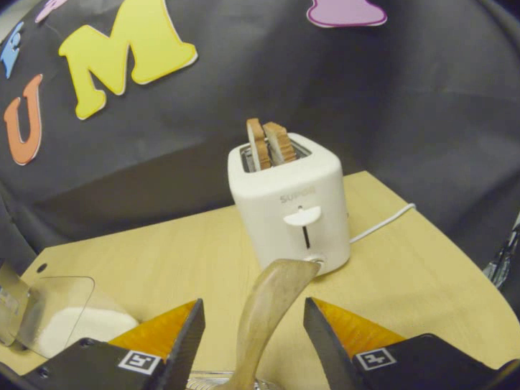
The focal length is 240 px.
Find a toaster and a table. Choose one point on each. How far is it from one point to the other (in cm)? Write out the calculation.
Toaster: at (291, 205), depth ≈ 23.9 cm
Table: at (424, 294), depth ≈ 20.6 cm
Gap across the image ≈ 20.3 cm
Depth gap = 23.9 - 20.6 = 3.3 cm
Total distance = √(gap across the image² + depth gap²) = √(20.3² + 3.3²) = 20.6 cm
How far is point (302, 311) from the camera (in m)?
0.26
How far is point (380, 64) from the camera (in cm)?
29.1
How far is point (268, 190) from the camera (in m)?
0.23
